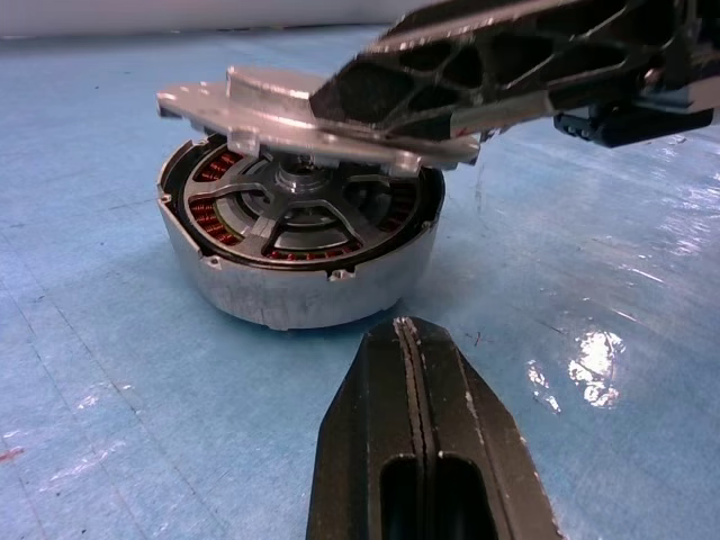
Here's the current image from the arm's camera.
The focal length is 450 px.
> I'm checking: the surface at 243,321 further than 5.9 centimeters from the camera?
Yes
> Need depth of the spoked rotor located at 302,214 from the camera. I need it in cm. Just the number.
13.1
